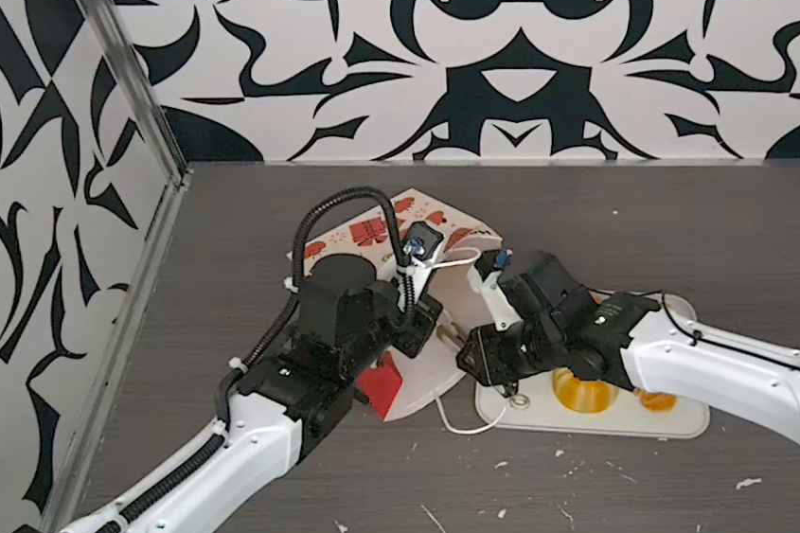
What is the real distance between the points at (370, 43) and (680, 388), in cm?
74.3
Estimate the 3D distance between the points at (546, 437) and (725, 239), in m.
0.469
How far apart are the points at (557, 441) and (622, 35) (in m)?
0.606
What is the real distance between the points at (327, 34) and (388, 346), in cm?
58.2
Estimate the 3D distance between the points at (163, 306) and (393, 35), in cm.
53.7
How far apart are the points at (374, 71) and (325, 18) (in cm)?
11.3
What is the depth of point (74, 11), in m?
1.007
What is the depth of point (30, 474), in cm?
89.5
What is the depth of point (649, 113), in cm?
120.6
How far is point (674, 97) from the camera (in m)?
1.180
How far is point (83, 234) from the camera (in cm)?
100.9
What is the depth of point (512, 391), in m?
0.815
